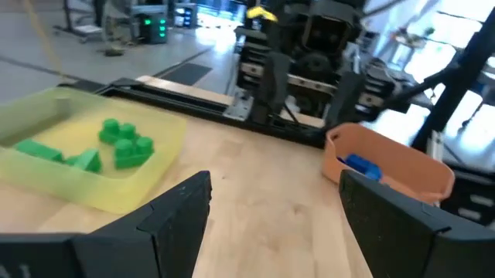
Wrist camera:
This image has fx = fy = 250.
<question>which way to slide the blue block at x=362, y=164 so it lines up with the gripper, left or right in the photo?</question>
<answer>Left</answer>
<question>On the image's horizontal axis, does the blue block at x=362, y=164 fall left or right of the green blocks at x=124, y=140?</question>
<answer>Right</answer>
